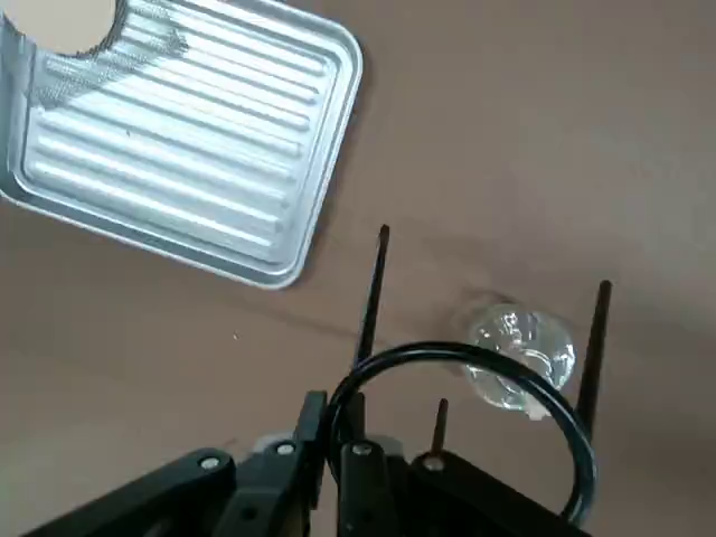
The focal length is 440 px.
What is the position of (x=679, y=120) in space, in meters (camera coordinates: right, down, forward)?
(0.222, -0.108, 0.299)

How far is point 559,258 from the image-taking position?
0.332 meters

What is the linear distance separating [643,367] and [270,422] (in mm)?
319

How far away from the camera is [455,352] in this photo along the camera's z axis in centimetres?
12.7

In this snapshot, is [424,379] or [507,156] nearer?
[507,156]

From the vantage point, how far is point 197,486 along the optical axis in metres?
0.096

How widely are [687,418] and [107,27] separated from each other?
543 millimetres

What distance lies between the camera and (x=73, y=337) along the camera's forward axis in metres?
0.381

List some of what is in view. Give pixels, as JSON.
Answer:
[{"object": "tripod", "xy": [463, 392]}]

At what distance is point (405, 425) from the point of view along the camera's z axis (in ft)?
1.247

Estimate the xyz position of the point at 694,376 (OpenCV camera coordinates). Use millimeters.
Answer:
(271, 83, 349)

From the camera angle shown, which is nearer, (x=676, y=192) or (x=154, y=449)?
(x=676, y=192)

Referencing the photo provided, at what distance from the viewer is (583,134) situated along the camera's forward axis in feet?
1.006

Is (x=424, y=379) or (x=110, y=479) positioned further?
(x=110, y=479)

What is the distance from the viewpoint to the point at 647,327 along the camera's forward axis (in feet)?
1.118

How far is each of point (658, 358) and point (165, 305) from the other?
1.340 feet

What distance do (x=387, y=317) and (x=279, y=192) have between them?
0.427 ft

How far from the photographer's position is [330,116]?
31.3 cm
